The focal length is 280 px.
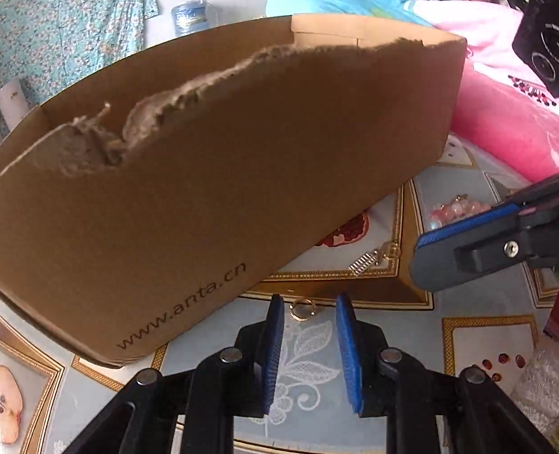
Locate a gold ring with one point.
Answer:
(304, 309)

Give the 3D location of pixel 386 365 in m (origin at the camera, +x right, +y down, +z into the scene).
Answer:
(0.030, 0.040, 0.068)

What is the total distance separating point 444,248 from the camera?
82 mm

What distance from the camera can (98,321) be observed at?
91mm

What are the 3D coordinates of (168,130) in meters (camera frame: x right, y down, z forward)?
(-0.032, -0.028, 0.071)

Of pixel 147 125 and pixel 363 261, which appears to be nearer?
pixel 147 125

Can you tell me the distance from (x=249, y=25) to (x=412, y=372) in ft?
1.093

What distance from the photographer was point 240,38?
25.3 centimetres

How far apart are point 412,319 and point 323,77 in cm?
11.9

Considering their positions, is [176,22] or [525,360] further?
[176,22]

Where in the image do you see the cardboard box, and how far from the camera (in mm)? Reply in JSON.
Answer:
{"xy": [216, 170], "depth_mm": 91}

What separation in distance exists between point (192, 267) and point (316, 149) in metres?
0.071

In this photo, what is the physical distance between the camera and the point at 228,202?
0.336 ft

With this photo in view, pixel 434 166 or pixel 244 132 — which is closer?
pixel 244 132

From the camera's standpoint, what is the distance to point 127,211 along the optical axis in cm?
7.8

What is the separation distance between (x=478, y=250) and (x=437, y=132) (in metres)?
0.149

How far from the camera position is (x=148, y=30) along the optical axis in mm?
1438

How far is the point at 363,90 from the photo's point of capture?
0.351ft

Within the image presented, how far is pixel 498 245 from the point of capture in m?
0.066
